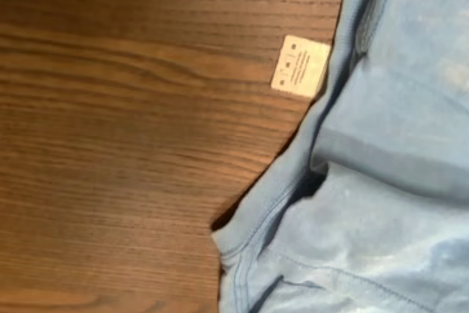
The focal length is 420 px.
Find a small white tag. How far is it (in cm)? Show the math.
Pixel: (304, 53)
Edges: (294, 93), (308, 40)
Apparent span = √((308 − 294)² + (93 − 40)²) = 55 px
Real span ≈ 2.5 cm
Distance = focal length × real span / apparent span = 420 × 2.5 / 55 = 19.1 cm
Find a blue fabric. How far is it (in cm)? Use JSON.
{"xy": [447, 255], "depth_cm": 26.6}
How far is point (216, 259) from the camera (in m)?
0.26
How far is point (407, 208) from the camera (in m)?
0.25
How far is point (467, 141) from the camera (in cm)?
22.7
